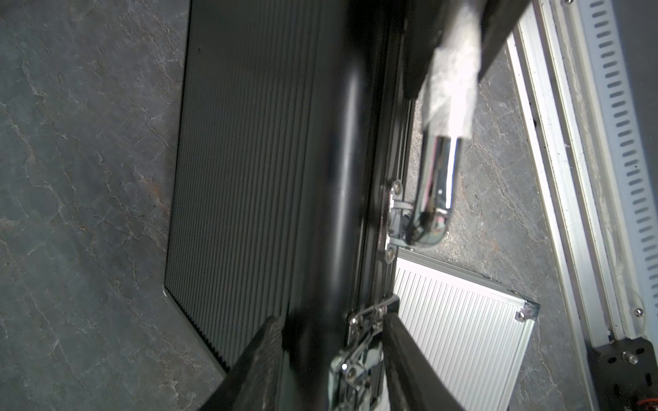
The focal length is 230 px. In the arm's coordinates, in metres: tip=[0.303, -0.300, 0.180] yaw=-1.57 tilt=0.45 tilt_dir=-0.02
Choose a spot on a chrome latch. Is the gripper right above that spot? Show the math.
Chrome latch: pixel (357, 358)
Spot straight below the gripper: (332, 329)
Error right in the image ≈ 0.010 m
Error up in the image ≈ -0.005 m
Image right, in the arm's axes = (cos(yaw), sin(yaw)) = (cos(-1.57), sin(-1.57)) = (0.001, -1.000)
Image up, in the arm's axes = (-sin(yaw), cos(yaw)) = (1.000, 0.001)
Move = error right × image right + error up × image up = 0.010 × (0.001, -1.000) + (-0.005) × (1.000, 0.001) = (-0.005, -0.010) m
New position = tip + move = (0.303, -0.300) + (-0.005, -0.010) = (0.298, -0.310) m
Distance to move = √((-0.005)² + (-0.010)²) = 0.011 m
Lined up (within 0.02 m)? 0.011 < 0.02, so yes
